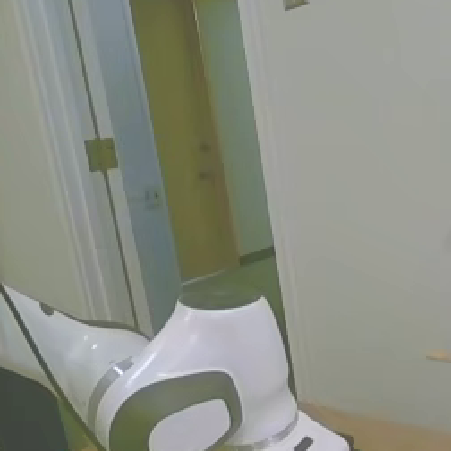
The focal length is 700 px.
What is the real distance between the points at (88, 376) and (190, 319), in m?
0.10
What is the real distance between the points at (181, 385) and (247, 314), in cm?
8.0
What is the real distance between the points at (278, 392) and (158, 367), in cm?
11.3
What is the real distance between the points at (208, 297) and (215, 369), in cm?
6.0
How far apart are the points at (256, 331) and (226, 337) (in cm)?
2.7
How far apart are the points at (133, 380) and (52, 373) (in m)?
0.11
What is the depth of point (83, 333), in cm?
62.0
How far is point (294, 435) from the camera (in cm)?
63.5
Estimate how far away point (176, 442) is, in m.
0.55
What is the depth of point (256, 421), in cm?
60.9
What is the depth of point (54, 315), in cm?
59.9
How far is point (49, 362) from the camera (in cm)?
60.2
